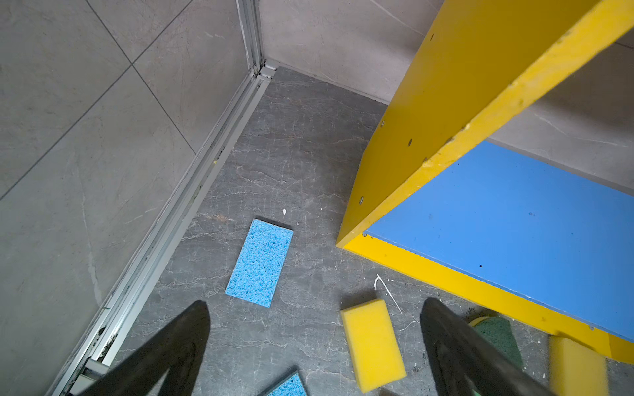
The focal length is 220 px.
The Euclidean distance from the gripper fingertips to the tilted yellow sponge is 30.2 centimetres.
